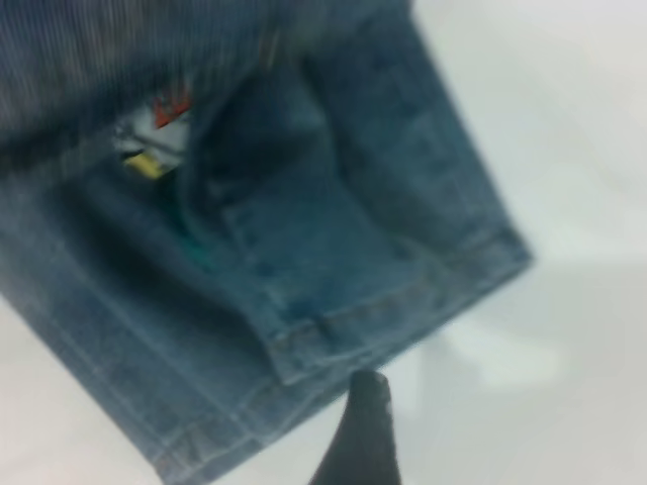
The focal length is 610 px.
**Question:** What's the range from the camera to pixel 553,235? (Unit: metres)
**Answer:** 0.272

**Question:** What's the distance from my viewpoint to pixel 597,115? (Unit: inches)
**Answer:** 10.8

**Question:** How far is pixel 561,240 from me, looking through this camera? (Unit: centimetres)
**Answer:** 27.1

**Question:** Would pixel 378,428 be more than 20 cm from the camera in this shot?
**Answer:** No.

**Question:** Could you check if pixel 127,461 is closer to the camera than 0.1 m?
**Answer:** No.

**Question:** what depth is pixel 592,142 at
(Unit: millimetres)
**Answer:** 273

